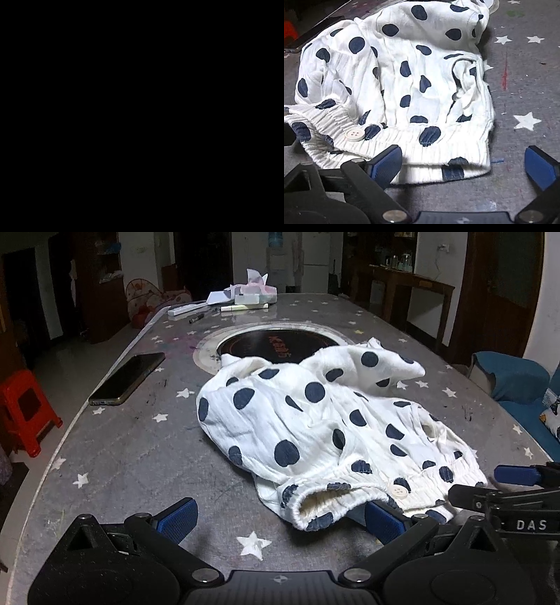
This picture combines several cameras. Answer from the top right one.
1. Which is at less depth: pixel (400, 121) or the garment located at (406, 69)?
Pixel (400, 121) is nearer the lens.
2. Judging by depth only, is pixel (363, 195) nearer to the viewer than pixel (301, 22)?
yep
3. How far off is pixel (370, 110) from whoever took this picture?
About 8.8 inches from the camera.
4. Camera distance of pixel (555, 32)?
It's roughly 11.4 inches from the lens.
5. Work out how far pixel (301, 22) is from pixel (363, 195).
I get 172.9 inches.
